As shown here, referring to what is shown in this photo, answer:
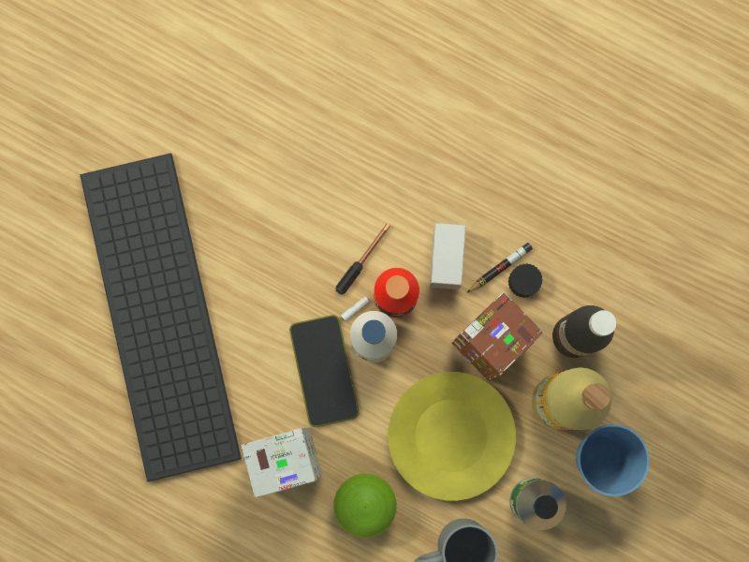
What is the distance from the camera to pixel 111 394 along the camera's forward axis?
1.782 metres

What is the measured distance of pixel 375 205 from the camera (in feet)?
5.945

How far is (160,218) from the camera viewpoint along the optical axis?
179.2cm

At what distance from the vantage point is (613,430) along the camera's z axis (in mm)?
1702

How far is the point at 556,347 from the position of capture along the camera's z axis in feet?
5.860

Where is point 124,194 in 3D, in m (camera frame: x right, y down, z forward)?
(-0.345, -0.120, 1.796)

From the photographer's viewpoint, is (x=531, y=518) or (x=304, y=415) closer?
(x=531, y=518)

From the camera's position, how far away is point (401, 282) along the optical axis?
1.677m

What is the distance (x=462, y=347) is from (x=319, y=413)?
0.718 ft

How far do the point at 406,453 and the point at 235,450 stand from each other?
232 mm

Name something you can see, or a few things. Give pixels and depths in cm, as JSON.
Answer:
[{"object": "cup", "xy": [612, 460], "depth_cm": 176.9}, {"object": "bottle", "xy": [396, 292], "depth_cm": 167.6}]

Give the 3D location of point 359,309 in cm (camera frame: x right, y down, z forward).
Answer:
(-2.1, 3.9, 178.8)

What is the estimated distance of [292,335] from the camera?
1783 millimetres

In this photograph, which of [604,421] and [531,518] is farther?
[604,421]

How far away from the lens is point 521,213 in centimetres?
181.1

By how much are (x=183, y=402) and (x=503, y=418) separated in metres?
0.434

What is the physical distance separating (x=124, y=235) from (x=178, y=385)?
22.0 centimetres
